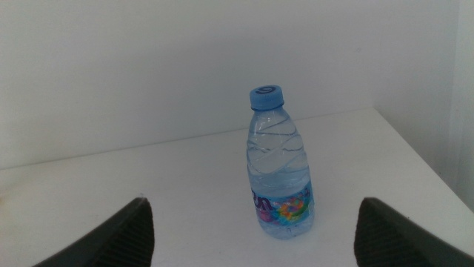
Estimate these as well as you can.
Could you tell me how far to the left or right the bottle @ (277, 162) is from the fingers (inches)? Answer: Right by 1.3 inches
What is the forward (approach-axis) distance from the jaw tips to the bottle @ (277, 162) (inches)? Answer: Roughly 7.9 inches
